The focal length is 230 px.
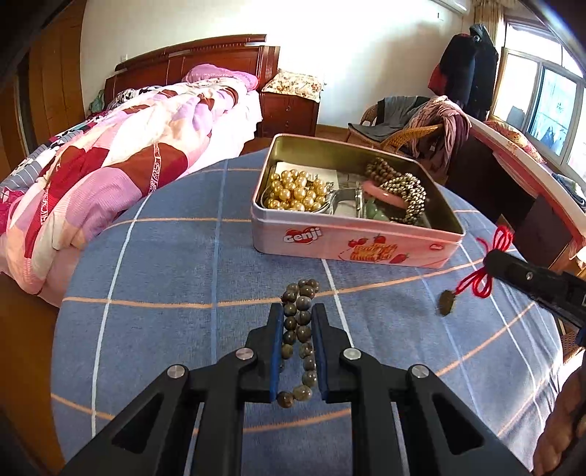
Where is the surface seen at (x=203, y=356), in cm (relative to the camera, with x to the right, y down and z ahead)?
(-6.0, 6.8, 12.7)

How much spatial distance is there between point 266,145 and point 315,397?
199.3cm

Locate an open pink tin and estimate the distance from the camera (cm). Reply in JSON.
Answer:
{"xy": [351, 243], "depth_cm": 17.8}

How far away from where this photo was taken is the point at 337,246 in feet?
0.596

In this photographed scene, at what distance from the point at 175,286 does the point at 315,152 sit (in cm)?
22.6

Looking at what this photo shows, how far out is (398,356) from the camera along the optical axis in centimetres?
13.8

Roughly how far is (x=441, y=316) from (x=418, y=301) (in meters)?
0.027

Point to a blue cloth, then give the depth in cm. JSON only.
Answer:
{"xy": [164, 275], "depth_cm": 15.9}

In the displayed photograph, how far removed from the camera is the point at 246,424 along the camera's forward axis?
102 mm

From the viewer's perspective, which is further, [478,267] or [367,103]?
[367,103]

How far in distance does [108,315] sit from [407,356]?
8.96 inches

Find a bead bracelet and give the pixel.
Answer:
(299, 331)

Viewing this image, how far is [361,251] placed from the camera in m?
0.185

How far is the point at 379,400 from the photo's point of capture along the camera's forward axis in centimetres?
5.3

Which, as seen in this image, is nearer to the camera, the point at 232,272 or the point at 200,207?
the point at 232,272

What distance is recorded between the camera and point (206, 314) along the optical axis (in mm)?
148

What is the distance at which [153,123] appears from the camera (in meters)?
0.550

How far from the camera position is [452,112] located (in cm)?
73.3

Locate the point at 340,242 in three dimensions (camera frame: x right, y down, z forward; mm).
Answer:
(36, -8, 178)

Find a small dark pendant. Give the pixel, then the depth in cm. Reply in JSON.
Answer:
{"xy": [444, 301], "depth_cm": 17.2}
